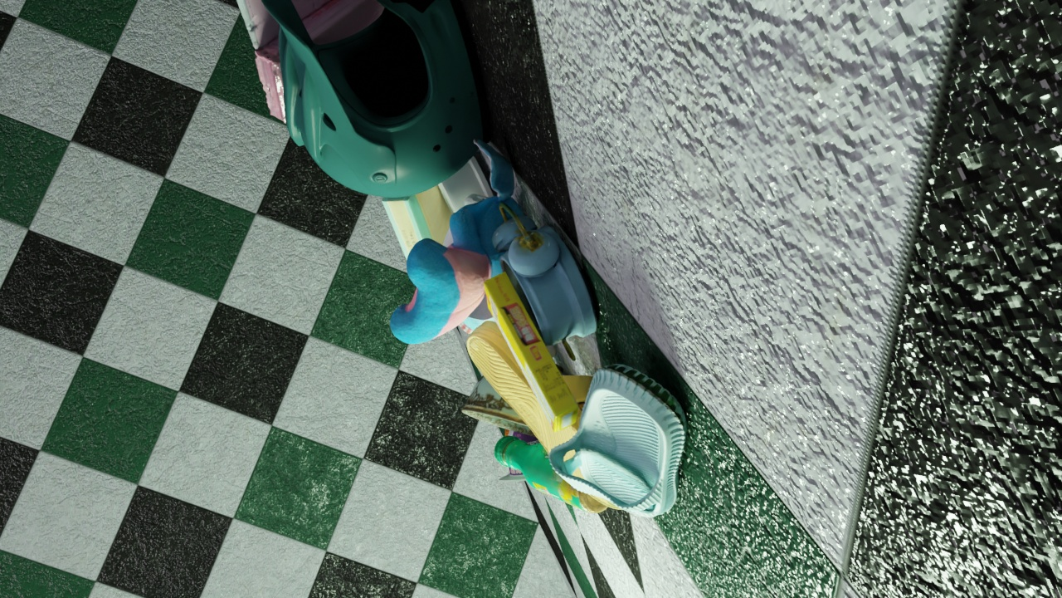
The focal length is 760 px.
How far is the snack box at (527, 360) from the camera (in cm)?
74.2
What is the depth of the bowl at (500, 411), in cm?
101.8
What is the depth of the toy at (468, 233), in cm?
80.8
